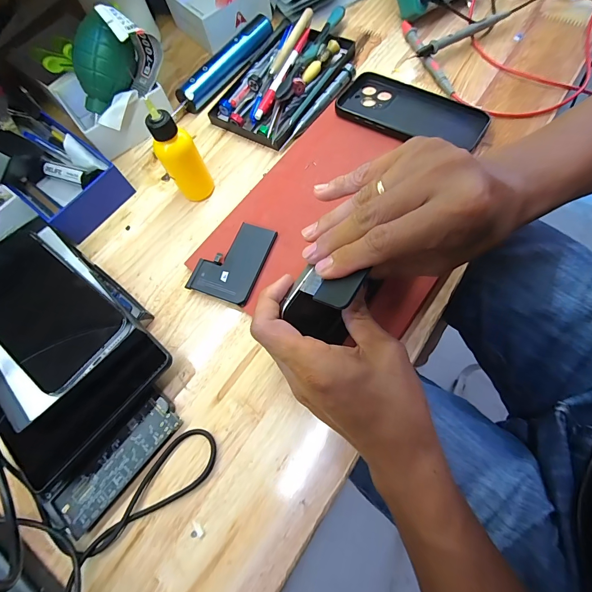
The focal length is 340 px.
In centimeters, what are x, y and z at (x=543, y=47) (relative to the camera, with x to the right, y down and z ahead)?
(28.2, -28.3, 37.4)

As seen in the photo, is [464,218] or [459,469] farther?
[459,469]

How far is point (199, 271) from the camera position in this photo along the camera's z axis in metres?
0.308

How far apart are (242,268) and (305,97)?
221mm

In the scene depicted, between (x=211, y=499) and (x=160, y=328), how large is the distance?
0.141 meters

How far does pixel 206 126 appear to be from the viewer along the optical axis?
0.387m

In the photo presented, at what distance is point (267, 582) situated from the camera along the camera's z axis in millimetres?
233

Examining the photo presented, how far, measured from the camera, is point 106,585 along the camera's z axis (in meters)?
0.245

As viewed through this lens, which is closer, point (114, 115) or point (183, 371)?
point (183, 371)

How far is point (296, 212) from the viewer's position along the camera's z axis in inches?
12.55

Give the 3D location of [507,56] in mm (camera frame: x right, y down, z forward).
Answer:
(244, -278, 379)

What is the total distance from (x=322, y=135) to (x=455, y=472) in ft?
1.193

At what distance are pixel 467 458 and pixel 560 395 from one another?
154mm

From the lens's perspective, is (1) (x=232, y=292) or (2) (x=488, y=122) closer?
(1) (x=232, y=292)

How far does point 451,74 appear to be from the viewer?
37.2 cm

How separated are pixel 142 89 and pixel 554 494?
59.5cm

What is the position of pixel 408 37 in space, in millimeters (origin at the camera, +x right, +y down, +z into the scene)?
(136, -314, 397)

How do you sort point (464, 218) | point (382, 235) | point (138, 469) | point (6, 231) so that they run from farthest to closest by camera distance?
point (6, 231), point (138, 469), point (382, 235), point (464, 218)

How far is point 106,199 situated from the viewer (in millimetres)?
349

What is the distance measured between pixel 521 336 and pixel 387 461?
300mm

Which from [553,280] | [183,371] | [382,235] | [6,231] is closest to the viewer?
[382,235]

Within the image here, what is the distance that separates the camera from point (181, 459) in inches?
10.44

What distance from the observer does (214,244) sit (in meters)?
0.320
